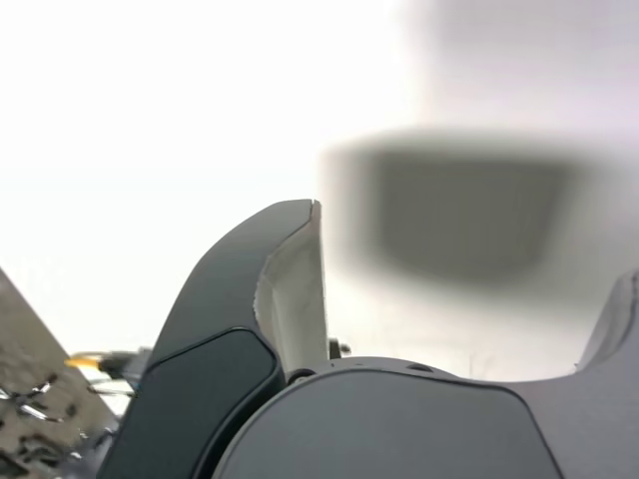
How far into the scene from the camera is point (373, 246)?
0.227m

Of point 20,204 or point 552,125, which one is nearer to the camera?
point 552,125

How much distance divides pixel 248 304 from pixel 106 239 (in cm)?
24.5

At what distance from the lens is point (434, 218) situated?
0.206 meters

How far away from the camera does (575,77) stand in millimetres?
153

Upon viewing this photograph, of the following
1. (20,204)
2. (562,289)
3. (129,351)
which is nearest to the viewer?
(562,289)

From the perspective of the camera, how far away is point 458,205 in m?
0.198

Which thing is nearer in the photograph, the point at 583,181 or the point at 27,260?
the point at 583,181

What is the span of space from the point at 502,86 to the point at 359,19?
0.066 meters

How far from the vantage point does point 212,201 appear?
0.772ft

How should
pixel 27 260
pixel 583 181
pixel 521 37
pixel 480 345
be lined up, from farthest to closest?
1. pixel 27 260
2. pixel 480 345
3. pixel 583 181
4. pixel 521 37

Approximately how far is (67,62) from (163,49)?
0.060 meters

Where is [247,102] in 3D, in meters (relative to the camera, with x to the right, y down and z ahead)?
(-0.034, -0.068, 0.192)

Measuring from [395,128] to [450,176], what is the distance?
36 mm

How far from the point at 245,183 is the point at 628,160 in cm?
18.4

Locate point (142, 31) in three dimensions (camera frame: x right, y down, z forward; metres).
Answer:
(-0.083, -0.100, 0.184)

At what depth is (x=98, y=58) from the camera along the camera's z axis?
19.8cm

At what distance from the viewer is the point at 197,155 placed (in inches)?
8.59

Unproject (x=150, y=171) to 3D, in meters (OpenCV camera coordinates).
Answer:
(-0.100, -0.041, 0.233)

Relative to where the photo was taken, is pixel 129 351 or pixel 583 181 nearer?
pixel 583 181

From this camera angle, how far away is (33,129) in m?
0.236

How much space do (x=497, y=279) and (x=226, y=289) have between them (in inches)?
7.24

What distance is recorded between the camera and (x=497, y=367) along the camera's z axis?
260 mm
